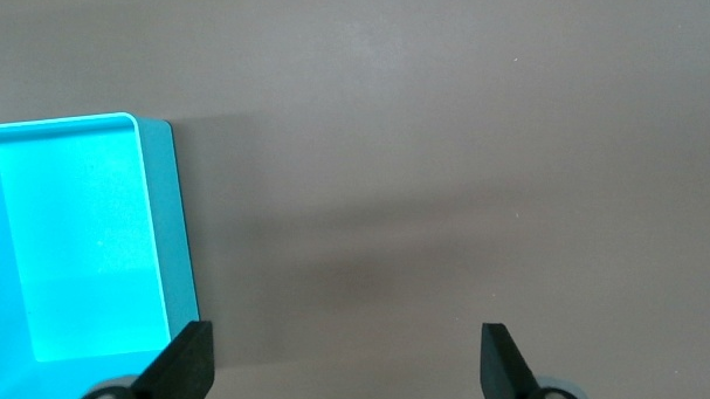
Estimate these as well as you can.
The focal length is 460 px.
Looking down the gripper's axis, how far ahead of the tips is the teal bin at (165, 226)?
That'd be 31.4 centimetres.
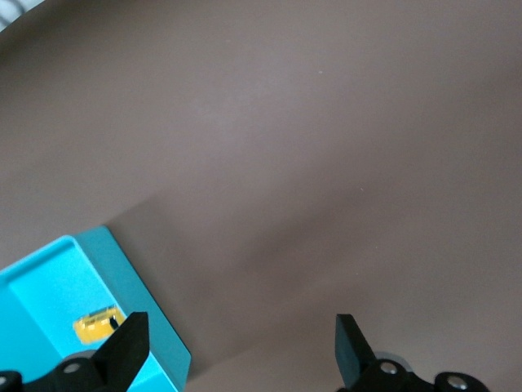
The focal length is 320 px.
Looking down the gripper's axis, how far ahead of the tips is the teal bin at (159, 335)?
That'd be 30.8 centimetres.
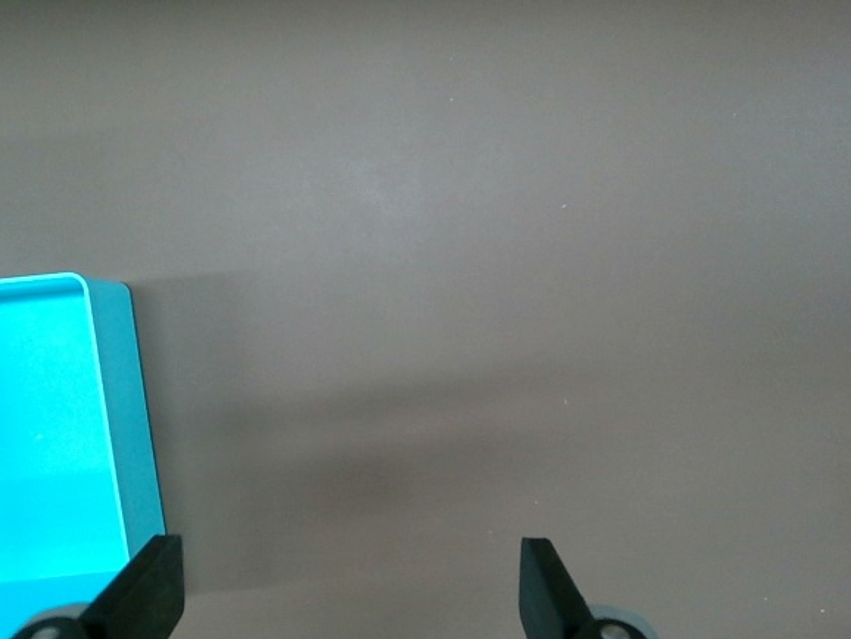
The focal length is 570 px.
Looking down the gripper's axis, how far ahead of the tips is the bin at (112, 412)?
That'd be 29.3 centimetres.
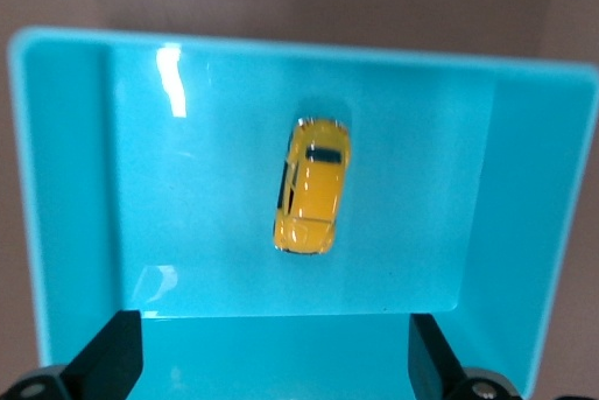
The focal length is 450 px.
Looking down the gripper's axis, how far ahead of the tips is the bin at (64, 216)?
That'd be 8.1 centimetres.
